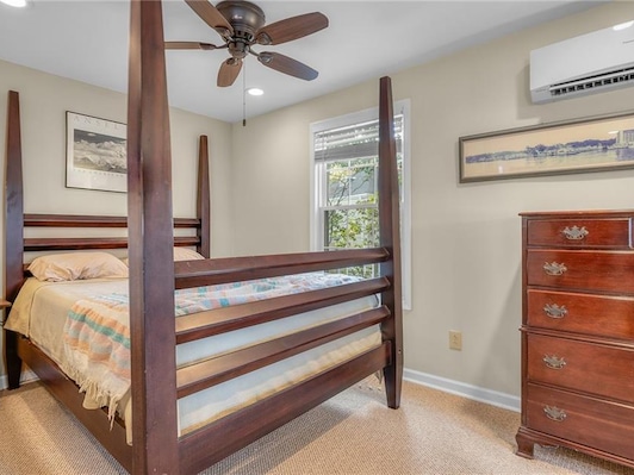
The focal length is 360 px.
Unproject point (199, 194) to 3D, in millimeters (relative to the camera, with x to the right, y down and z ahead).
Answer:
(-1260, -459, 3819)

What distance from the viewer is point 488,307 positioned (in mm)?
2479

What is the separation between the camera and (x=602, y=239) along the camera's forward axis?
1.67 meters

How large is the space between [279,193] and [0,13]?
238 centimetres

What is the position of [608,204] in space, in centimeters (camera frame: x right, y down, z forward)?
(162, -19, 209)

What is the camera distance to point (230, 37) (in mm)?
1905

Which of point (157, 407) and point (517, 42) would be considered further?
point (517, 42)

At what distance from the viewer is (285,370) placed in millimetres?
1652

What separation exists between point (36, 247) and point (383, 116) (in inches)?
108

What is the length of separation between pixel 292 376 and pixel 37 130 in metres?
2.76

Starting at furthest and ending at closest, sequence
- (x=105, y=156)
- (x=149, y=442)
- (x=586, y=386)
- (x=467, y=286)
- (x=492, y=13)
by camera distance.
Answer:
1. (x=105, y=156)
2. (x=467, y=286)
3. (x=492, y=13)
4. (x=586, y=386)
5. (x=149, y=442)

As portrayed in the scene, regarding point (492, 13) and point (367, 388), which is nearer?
point (492, 13)

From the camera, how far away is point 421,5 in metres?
2.04

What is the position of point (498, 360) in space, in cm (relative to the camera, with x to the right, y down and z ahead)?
(120, 81, 244)

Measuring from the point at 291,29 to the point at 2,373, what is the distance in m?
3.12

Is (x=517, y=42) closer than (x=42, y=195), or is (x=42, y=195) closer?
(x=517, y=42)

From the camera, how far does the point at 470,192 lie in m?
2.55

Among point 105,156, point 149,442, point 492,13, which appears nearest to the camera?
point 149,442

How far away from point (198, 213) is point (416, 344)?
2524 mm

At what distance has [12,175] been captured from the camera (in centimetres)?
256

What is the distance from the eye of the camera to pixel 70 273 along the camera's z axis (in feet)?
8.53

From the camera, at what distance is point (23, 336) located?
2.40 m

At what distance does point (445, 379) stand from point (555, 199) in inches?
56.1
